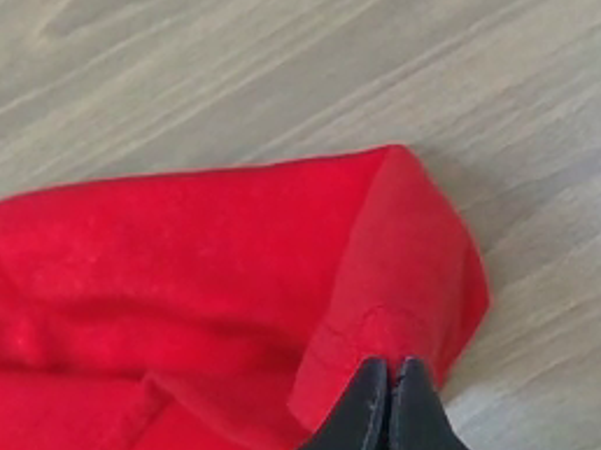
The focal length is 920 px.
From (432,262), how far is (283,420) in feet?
0.285

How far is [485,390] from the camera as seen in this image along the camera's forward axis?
293 millimetres

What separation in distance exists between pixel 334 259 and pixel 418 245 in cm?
5.1

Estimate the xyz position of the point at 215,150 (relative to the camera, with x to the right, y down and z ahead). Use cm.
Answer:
(-3.0, -2.7, 33.9)

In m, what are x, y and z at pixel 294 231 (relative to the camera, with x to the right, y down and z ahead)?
(-0.001, 0.002, 0.303)

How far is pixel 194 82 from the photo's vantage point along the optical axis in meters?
0.344

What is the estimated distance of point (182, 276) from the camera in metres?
0.312

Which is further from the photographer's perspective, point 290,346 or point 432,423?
point 290,346

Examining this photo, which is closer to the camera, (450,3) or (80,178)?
(450,3)

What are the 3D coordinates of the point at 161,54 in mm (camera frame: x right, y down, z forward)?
(-50, -62, 351)

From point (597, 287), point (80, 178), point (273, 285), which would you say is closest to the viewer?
point (597, 287)

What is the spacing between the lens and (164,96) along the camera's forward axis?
1.145ft

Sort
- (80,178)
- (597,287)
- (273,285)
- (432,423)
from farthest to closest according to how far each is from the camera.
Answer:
(80,178), (273,285), (597,287), (432,423)

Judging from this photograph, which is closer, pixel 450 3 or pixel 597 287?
pixel 597 287

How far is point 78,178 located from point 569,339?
19.3 cm

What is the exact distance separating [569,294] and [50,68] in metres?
0.216

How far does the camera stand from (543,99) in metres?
0.293

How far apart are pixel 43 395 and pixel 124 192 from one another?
77 millimetres

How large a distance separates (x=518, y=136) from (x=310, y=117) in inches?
2.91

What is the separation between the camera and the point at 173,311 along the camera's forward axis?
31.5cm

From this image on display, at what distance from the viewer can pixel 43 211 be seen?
1.086 feet

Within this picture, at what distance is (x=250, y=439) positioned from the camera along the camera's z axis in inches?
11.90

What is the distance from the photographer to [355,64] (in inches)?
12.59
